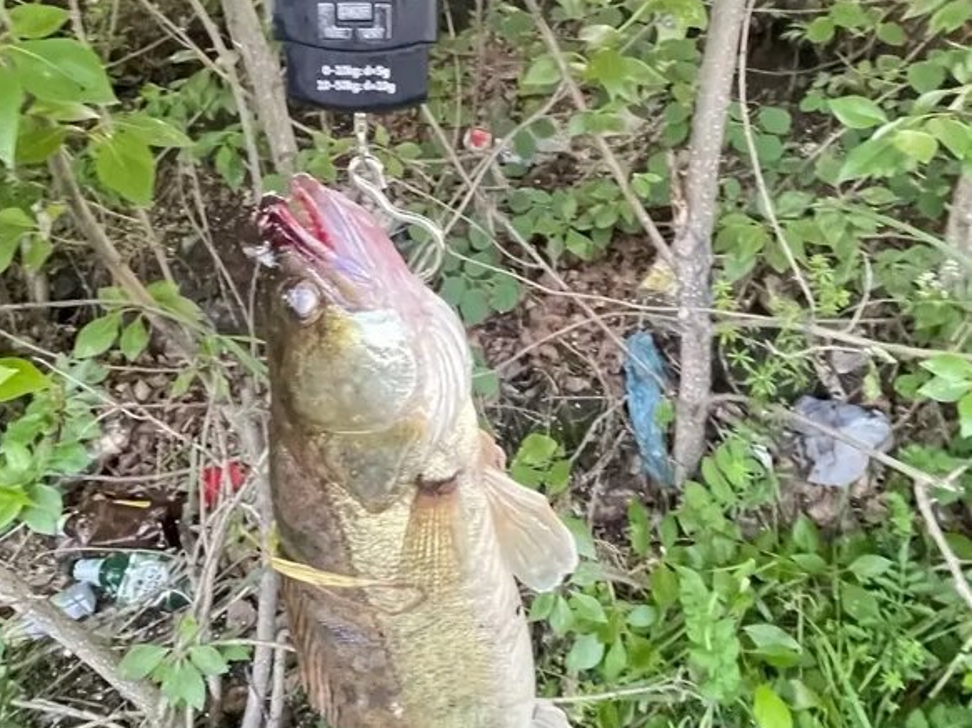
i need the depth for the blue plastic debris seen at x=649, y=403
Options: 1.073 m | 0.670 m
1.073 m
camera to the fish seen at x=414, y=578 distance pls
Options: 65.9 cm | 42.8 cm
65.9 cm
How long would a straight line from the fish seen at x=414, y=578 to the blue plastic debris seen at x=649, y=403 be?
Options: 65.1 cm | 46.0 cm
46.0 cm
